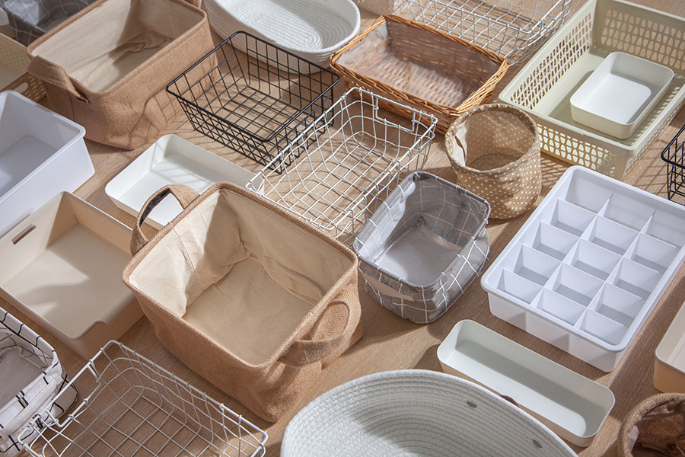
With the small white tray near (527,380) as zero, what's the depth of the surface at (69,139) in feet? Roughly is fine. The front-to-back separation from the small white tray near (527,380) back to the surface at (69,139) is 1 foot.
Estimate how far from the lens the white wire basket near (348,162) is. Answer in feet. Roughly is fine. The camera is separated from the white wire basket near (348,162) by 6 feet.
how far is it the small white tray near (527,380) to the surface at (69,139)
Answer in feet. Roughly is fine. From the small white tray near (527,380) to the surface at (69,139) it is 3 feet.
